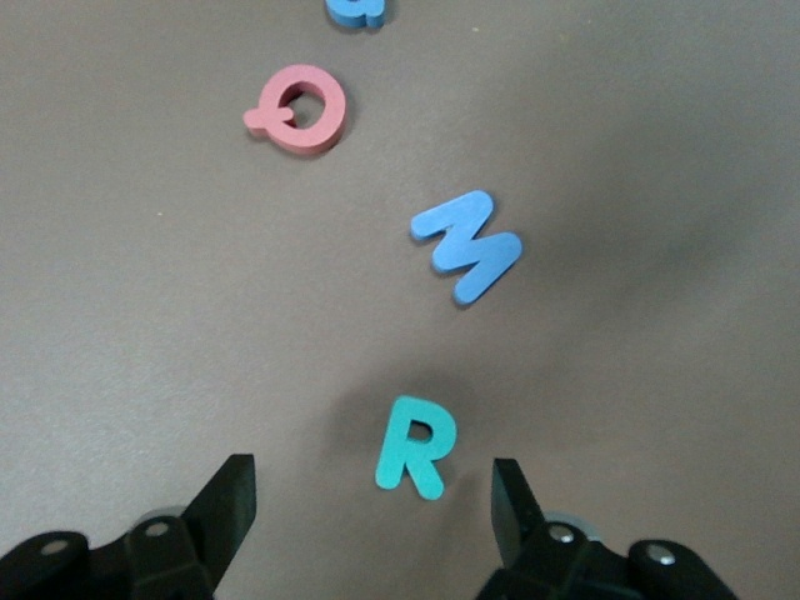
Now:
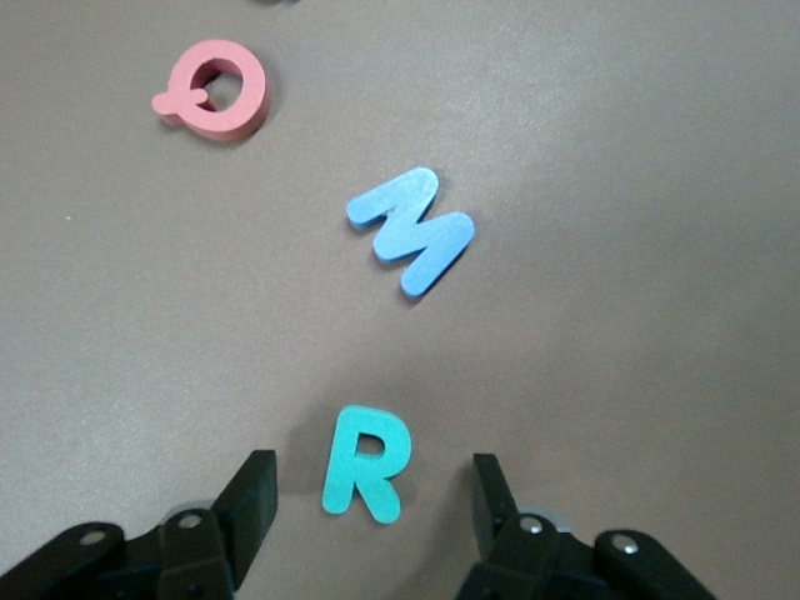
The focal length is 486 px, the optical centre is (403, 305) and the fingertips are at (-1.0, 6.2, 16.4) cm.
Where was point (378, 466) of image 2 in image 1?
[426, 449]
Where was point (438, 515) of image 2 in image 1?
[472, 497]
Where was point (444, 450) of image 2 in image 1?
[482, 440]
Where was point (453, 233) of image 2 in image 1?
[502, 250]
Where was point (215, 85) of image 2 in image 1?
[298, 103]
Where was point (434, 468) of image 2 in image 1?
[473, 455]
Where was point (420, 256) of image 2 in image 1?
[473, 269]
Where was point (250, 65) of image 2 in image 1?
[332, 89]
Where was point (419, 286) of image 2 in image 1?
[470, 295]
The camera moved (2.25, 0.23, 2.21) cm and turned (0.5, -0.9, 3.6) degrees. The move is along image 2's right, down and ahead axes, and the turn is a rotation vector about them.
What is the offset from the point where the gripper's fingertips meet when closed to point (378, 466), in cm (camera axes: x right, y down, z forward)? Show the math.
Match in image 1: (426, 449)
Lens distortion: small
With the camera's turn undone = (426, 449) rotated by (-0.5, 0.9, -3.6) degrees = (443, 452)
Disparity in x = 443 − 378 = 65 px
Pixels from centre = 443 − 403 = 40 px
Depth = (focal length × move right − pixels from centre × move ahead) ÷ disparity = (486 × 2.25 − 40 × 2.21) ÷ 65 = (1093.5 − 88.4) ÷ 65 = 1005.1 ÷ 65 = 15.5 cm
Right of the camera = (x − centre x) × depth ÷ focal length = (378 − 403) × 15.5 ÷ 486 = -0.8 cm
Down from the camera = (y − centre y) × depth ÷ focal length = (466 − 305) × 15.5 ÷ 486 = 5.1 cm
Offset = (right, down, depth) − fingertips = (-0.8, 5.1, 15.5) − (-1.0, 6.2, 16.4) = (0.2, -1.1, -0.9) cm
Between the fingers? maybe
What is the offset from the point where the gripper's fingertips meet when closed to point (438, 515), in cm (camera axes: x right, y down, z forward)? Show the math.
Match in image 1: (472, 497)
Lens distortion: small
With the camera's turn undone = (472, 497) rotated by (-0.5, 0.9, -3.6) degrees = (492, 497)
Disparity in x = 492 − 438 = 54 px
Pixels from centre = 492 − 403 = 89 px
Depth = (focal length × move right − pixels from centre × move ahead) ÷ disparity = (486 × 2.25 − 89 × 2.21) ÷ 54 = (1093.5 − 196.69) ÷ 54 = 896.81 ÷ 54 = 16.6 cm
Right of the camera = (x − centre x) × depth ÷ focal length = (438 − 403) × 16.6 ÷ 486 = 1.2 cm
Down from the camera = (y − centre y) × depth ÷ focal length = (515 − 305) × 16.6 ÷ 486 = 7.2 cm
Offset = (right, down, depth) − fingertips = (1.2, 7.2, 16.6) − (-1.0, 6.2, 16.4) = (2.2, 1.0, 0.2) cm
Between the fingers? maybe
